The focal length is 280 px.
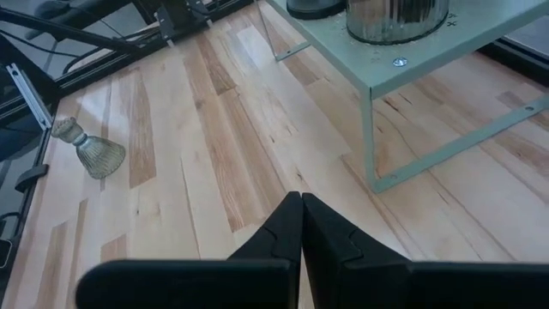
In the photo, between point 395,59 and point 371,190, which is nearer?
point 395,59

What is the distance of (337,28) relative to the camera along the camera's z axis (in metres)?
0.242

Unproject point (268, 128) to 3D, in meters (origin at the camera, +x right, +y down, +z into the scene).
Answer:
(-0.010, -0.041, 0.407)

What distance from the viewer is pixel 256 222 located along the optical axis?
32.1 cm

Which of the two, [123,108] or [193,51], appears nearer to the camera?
[123,108]

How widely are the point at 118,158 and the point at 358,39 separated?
413 millimetres

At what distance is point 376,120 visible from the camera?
36.0cm

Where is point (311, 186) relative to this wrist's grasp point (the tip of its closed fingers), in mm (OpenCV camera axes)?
(32, 17, 219)

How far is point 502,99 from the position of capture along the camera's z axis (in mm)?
325

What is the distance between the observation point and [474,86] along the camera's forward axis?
1.140 feet

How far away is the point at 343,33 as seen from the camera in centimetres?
23.4

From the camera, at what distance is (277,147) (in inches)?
14.96

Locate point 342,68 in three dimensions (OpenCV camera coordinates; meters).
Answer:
(0.052, -0.068, 0.214)

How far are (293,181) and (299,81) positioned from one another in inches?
7.38

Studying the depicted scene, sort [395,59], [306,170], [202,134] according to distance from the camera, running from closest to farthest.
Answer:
[395,59] → [306,170] → [202,134]

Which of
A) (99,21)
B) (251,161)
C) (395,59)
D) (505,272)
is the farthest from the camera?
(99,21)

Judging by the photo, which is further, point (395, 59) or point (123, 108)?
point (123, 108)

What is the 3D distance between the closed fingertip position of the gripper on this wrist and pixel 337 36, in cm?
17.8

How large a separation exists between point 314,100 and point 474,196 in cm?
23.2

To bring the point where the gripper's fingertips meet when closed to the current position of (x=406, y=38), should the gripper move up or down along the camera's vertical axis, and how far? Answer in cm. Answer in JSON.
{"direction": "up", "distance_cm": 10.5}

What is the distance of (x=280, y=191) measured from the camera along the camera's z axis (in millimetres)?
337

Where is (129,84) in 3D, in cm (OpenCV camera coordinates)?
(-32.0, -15.8, 61.1)

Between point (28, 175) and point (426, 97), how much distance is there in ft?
2.170

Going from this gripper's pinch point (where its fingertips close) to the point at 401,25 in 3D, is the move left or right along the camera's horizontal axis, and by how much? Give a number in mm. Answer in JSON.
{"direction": "right", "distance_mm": 79}

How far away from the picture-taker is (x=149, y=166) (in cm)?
43.2

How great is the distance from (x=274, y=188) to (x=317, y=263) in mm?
265

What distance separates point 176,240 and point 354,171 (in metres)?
0.229
